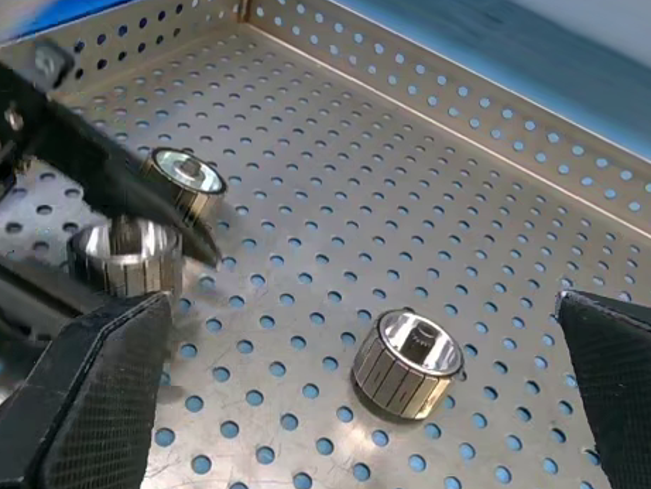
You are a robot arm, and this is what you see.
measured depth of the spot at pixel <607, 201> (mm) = 341
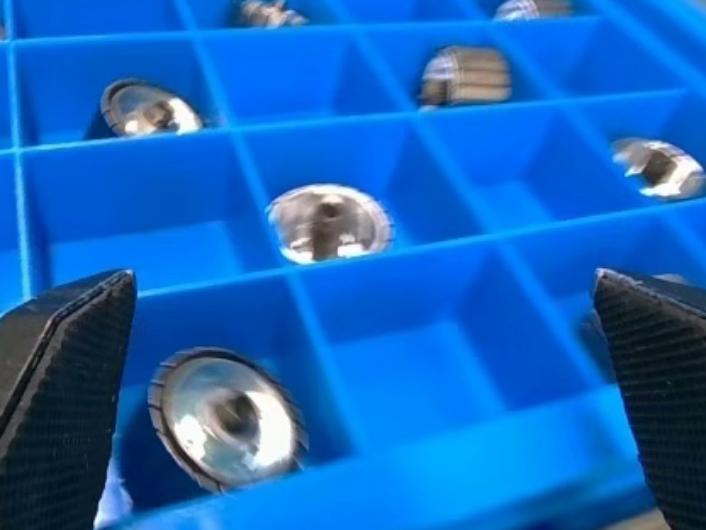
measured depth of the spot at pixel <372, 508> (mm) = 101
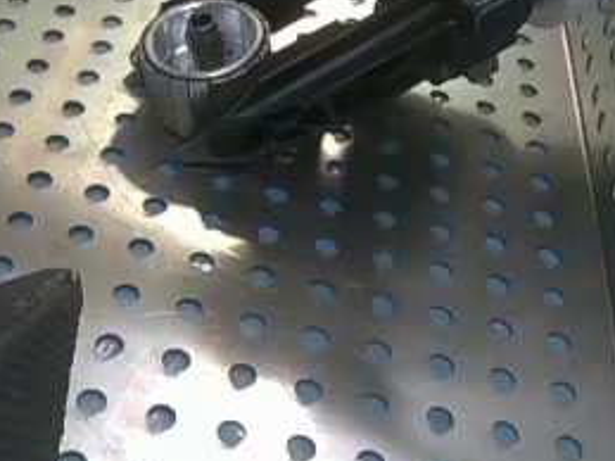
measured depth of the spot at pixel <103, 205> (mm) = 227
